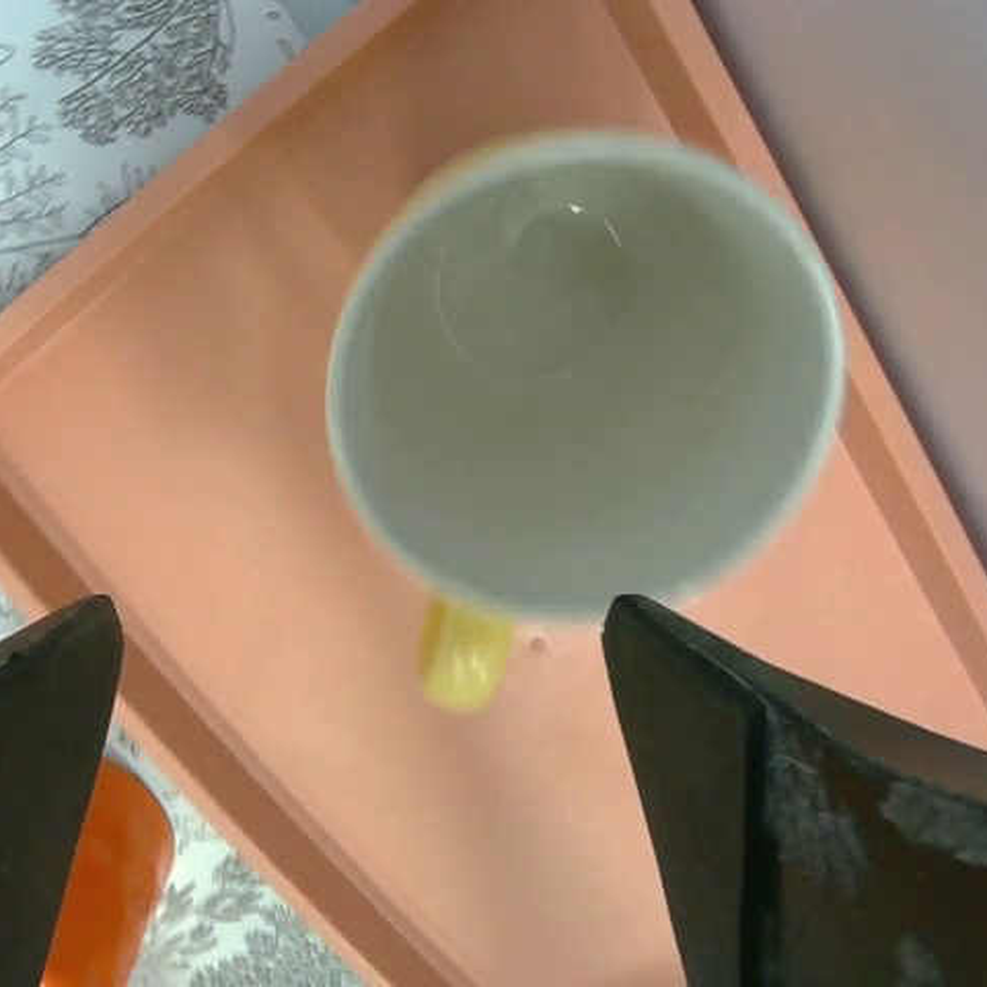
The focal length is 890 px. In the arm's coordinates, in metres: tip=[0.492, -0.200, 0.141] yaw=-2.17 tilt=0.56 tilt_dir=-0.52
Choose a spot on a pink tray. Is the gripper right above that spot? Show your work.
Pink tray: at (112, 443)
Spot straight below the gripper: (387, 440)
Error right in the image: about -0.080 m
Error up in the image: about 0.001 m
Image right, in the arm's axes = (cos(yaw), sin(yaw)) = (cos(-2.17), sin(-2.17)) = (-0.564, -0.826)
Image up, in the arm's axes = (-sin(yaw), cos(yaw)) = (0.826, -0.564)
Move = error right * image right + error up * image up = -0.080 * (-0.564, -0.826) + 0.001 * (0.826, -0.564) = (0.046, 0.066) m
Target = tip + move = (0.492, -0.200) + (0.046, 0.066) = (0.538, -0.134) m
Distance to move = sqrt(0.046^2 + 0.066^2) = 0.080 m
Lined up (within 0.02 m)? 0.080 >= 0.02, so no
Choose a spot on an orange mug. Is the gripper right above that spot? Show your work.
Orange mug: at (124, 854)
Spot straight below the gripper: (387, 440)
Error right in the image: about -0.091 m
Error up in the image: about -0.143 m
Image right, in the arm's axes = (cos(yaw), sin(yaw)) = (cos(-2.17), sin(-2.17)) = (-0.564, -0.826)
Image up, in the arm's axes = (-sin(yaw), cos(yaw)) = (0.826, -0.564)
Move = error right * image right + error up * image up = -0.091 * (-0.564, -0.826) + (-0.143) * (0.826, -0.564) = (-0.067, 0.156) m
Target = tip + move = (0.492, -0.200) + (-0.067, 0.156) = (0.425, -0.044) m
Distance to move = sqrt((-0.067)^2 + 0.156^2) = 0.170 m
Lined up (within 0.02 m)? 0.170 >= 0.02, so no
